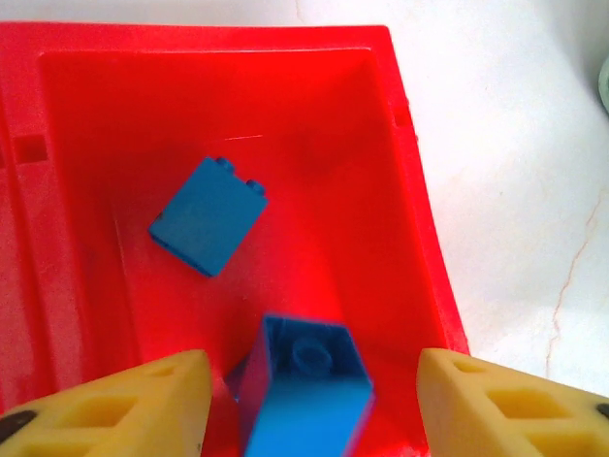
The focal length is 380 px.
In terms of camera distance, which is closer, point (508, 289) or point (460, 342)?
point (460, 342)

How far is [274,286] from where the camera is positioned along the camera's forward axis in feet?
0.616

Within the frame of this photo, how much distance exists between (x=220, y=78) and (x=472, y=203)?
0.572ft

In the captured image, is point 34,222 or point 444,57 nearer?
point 34,222

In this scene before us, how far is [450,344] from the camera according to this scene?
0.129 m

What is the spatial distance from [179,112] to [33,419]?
115 mm

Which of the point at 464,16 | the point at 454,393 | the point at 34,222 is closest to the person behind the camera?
the point at 454,393

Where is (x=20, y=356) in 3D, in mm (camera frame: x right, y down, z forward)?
(-68, 31, 91)

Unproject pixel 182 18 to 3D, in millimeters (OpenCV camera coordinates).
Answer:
(-62, -107, 193)

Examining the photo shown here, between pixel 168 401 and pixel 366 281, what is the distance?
113mm

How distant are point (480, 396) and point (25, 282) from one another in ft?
0.346

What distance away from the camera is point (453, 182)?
233 mm

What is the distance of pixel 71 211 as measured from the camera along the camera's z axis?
10.2cm

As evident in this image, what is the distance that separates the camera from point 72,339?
95 millimetres

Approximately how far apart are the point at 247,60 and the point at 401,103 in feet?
0.182

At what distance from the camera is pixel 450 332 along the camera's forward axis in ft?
0.425

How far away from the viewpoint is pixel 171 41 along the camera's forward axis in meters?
0.113

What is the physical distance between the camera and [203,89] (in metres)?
0.135

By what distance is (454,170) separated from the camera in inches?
9.24

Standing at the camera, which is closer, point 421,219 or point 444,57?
point 421,219

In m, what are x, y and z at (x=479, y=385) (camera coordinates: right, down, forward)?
(0.033, 0.029, 0.071)

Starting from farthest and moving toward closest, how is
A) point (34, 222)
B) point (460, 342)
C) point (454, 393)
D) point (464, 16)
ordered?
point (464, 16)
point (460, 342)
point (34, 222)
point (454, 393)

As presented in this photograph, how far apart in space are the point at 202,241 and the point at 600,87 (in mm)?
302
